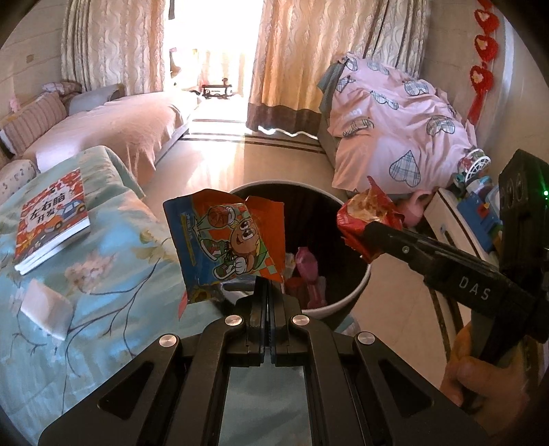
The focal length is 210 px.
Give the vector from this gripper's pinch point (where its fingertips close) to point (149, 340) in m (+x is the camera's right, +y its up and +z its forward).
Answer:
(-0.107, -0.073, 0.022)

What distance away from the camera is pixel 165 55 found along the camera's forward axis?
1.180m

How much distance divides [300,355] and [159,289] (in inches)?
6.89

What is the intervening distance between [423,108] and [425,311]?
111.0 cm

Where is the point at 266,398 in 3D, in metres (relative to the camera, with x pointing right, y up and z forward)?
(0.001, -0.144, 0.131)

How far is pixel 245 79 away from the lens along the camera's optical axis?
94.08 inches

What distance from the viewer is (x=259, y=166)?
126.3 centimetres

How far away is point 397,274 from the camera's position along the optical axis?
0.802 metres

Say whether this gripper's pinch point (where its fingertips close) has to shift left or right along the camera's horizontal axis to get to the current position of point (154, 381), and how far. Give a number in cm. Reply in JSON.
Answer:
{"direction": "left", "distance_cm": 3.2}

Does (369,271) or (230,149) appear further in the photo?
(230,149)

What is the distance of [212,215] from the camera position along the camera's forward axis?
9.7 cm

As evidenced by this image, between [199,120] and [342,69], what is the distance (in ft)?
4.442

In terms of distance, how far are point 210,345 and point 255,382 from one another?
0.121 m

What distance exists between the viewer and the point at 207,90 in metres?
2.421

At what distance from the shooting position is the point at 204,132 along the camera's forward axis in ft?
5.180

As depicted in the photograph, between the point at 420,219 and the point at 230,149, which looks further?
the point at 230,149

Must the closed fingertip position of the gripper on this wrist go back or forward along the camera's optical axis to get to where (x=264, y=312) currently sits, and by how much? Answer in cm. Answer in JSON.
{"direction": "back", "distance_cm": 4.4}

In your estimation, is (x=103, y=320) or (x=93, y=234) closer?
(x=103, y=320)

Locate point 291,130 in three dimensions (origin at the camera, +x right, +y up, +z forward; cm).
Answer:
(22.0, 79.4, 165.0)

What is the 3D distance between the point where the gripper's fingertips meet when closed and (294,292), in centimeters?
18.7

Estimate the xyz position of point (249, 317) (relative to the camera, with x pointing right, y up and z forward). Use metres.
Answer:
(-0.007, -0.040, 0.084)

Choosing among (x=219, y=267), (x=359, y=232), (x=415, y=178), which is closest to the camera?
(x=219, y=267)

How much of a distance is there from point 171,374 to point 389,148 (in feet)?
3.457

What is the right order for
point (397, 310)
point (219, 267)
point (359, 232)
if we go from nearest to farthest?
1. point (219, 267)
2. point (359, 232)
3. point (397, 310)

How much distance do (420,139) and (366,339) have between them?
1177 mm

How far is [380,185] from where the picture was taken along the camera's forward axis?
3.048 ft

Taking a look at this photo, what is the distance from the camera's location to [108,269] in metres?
0.193
